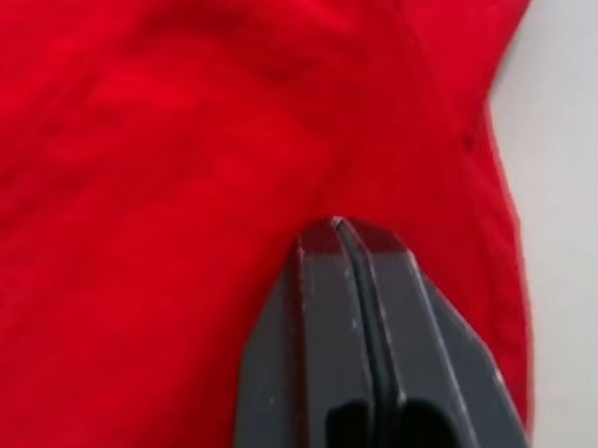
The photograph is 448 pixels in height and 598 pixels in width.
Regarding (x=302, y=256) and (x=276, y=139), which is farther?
(x=276, y=139)

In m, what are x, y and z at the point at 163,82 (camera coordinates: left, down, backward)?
(0.028, -0.029, -0.104)

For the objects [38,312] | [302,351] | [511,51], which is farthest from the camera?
[511,51]

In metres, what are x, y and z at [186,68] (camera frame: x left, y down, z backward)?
(0.023, -0.032, -0.106)

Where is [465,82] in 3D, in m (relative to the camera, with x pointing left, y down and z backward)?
(-0.035, -0.030, -0.111)

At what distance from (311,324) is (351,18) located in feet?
0.240

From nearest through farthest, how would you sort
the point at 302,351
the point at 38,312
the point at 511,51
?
the point at 302,351 < the point at 38,312 < the point at 511,51

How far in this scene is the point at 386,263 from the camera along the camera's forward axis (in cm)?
7.2

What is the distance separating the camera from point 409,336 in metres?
0.063

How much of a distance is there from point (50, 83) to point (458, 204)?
8.3cm

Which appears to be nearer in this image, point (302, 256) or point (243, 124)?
point (302, 256)

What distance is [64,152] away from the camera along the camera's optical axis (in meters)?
0.096

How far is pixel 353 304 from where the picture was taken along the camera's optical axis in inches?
2.64

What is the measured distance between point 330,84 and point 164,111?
0.034 m

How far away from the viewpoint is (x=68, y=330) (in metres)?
0.086

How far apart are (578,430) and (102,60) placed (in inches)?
4.43

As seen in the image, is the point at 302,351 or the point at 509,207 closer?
the point at 302,351

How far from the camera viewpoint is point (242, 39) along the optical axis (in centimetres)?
10.7

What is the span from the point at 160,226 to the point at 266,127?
0.094 ft

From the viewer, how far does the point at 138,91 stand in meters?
0.103

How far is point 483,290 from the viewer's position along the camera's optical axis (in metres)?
0.098

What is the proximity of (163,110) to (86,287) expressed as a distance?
3.7 centimetres

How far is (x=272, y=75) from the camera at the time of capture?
10.7 centimetres
